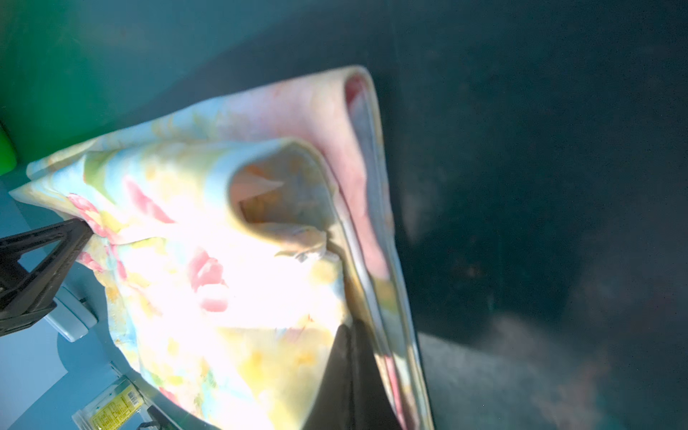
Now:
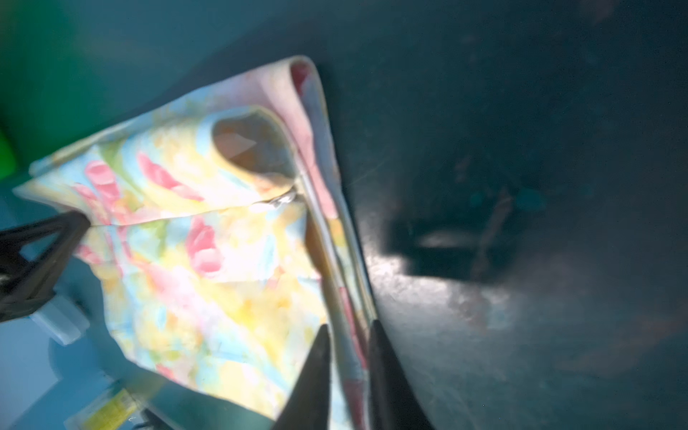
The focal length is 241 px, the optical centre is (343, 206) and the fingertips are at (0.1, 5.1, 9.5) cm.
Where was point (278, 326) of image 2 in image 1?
[296, 387]
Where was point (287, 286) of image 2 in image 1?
[314, 338]
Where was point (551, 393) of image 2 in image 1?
out of view
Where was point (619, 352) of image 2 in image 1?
out of view
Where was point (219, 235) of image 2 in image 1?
[226, 271]
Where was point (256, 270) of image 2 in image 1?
[270, 319]
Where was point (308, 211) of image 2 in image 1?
[345, 264]
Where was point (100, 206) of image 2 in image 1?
[99, 217]
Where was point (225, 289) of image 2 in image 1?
[229, 335]
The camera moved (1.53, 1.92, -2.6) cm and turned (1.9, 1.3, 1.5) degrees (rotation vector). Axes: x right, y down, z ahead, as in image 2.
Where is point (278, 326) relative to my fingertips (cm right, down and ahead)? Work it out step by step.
In image 1: (296, 387)
Lens distortion: small
With the camera's turn undone = (296, 387) rotated by (-1.9, -1.3, -1.5) degrees = (294, 402)
Disparity in y = 402 − 326 = 76 px
Pixels from centre = 402 − 206 = 196 px
Depth = (focal length × move down − pixels from centre × move ahead) / disparity = (241 × 1.92 − 196 × (-2.6)) / 76 = (462.72 − (-509.6)) / 76 = 972.32 / 76 = 12.8 cm
Right of the camera ≈ -3.4 cm
Down from the camera ≈ 5.9 cm
From the fingertips = (right, down, depth) − fingertips = (-3.4, 5.9, 12.8) − (0.1, 5.1, 9.5) = (-3.5, 0.8, 3.3) cm
Between the fingers? no
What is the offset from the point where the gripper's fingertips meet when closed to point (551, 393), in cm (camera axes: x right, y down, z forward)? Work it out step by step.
In image 1: out of view, so can't triangulate
Estimated depth ≈ 9.2 cm
Right of the camera ≈ 7.9 cm
Down from the camera ≈ 6.6 cm
From the fingertips = (right, down, depth) − fingertips = (7.9, 6.6, 9.2) − (0.1, 5.1, 9.5) = (7.8, 1.5, -0.3) cm
Between the fingers? no
